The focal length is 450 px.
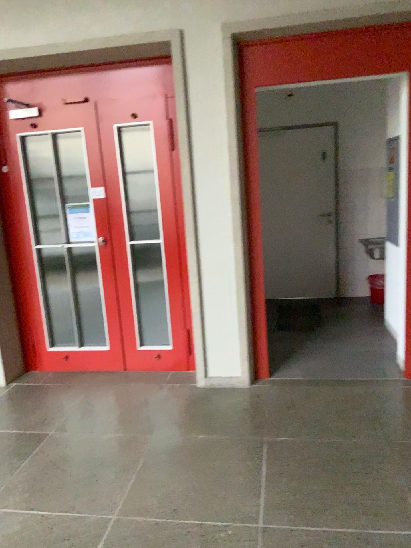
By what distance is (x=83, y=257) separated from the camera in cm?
364

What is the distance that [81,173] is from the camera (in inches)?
136

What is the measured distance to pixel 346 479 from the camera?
224 centimetres

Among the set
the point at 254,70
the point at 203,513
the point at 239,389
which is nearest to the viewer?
the point at 203,513

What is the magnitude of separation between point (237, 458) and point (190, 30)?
2.63 metres

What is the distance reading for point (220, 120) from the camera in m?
3.01

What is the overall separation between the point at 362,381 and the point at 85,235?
7.72 ft

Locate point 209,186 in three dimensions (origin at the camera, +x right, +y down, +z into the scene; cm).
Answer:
(4, -56, 311)

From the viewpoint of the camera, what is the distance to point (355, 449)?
248 cm

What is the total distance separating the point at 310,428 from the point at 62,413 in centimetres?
166

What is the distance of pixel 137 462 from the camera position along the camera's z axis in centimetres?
250

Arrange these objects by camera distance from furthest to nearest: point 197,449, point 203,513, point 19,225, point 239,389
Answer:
point 19,225, point 239,389, point 197,449, point 203,513

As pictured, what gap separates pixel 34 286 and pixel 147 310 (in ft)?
3.09

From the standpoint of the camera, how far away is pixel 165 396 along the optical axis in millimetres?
3277

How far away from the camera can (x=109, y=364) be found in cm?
373

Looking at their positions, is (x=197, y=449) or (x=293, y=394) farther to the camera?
(x=293, y=394)

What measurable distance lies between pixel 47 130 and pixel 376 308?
3.59 meters

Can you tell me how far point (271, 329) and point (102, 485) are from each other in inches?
99.8

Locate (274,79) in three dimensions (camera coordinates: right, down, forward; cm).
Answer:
(46, -125, 301)

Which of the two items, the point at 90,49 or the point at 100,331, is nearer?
the point at 90,49

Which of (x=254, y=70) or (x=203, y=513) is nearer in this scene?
(x=203, y=513)

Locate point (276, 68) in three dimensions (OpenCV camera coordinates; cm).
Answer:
(47, -132, 300)

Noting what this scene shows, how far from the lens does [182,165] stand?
10.3 ft
